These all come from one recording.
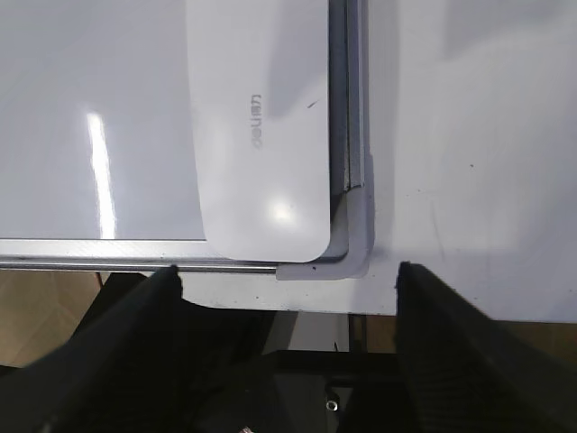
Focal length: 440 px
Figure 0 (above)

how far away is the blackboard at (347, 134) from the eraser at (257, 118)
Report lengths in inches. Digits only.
1.9

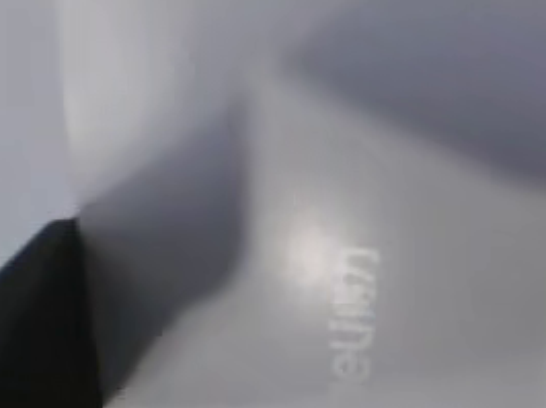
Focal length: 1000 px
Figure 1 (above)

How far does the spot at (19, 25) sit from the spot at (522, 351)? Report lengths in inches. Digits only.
5.7

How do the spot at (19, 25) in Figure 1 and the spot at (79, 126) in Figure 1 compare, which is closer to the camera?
spot at (79, 126) in Figure 1

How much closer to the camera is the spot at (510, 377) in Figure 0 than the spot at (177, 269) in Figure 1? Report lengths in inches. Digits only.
1.6

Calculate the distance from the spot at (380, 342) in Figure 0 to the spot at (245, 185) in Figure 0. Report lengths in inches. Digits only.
5.5

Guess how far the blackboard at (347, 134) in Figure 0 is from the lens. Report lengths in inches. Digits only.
8.4

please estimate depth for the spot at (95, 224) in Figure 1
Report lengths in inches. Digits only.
4.4

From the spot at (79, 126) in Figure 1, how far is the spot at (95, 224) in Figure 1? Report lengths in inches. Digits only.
0.5

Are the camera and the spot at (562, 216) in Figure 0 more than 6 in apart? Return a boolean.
True

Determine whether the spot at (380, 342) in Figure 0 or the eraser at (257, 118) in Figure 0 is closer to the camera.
eraser at (257, 118) in Figure 0

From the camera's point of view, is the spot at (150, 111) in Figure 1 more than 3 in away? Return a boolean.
True

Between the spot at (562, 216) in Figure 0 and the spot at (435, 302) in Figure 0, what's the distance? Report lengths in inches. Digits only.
6.3

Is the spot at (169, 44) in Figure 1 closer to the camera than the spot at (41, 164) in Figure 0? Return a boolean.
True

